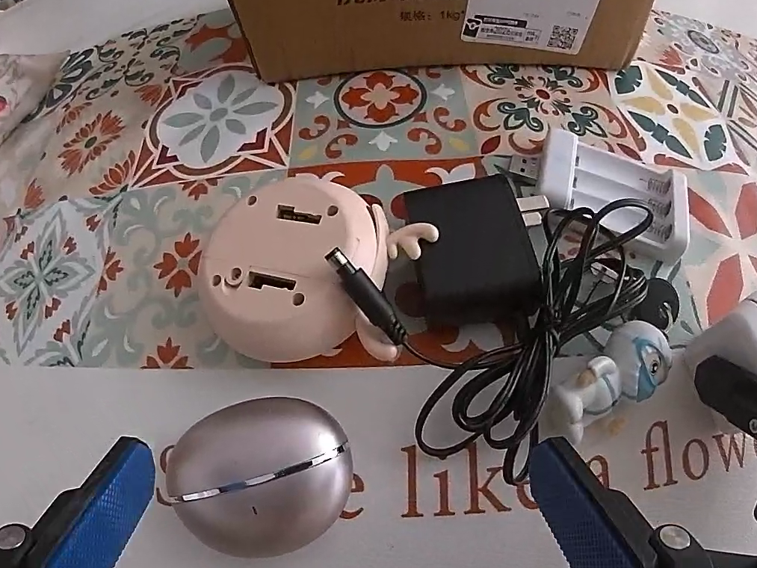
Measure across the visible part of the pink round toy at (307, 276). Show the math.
Physical size ≈ 6.6 cm
Opposite edges: (284, 363), (334, 182)
Size in the image = √((334 - 284)² + (363 - 182)²) = 188 px
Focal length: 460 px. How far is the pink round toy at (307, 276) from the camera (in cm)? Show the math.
Distance = focal length · physical size / size in the image = 460 · 6.6 / 188 = 16.1 cm
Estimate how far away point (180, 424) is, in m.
0.171
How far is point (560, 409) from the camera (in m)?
0.135
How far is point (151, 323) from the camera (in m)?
0.191
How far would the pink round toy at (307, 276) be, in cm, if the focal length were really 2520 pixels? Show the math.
Distance = focal length · physical size / size in the image = 2520 · 6.6 / 188 = 88.5 cm
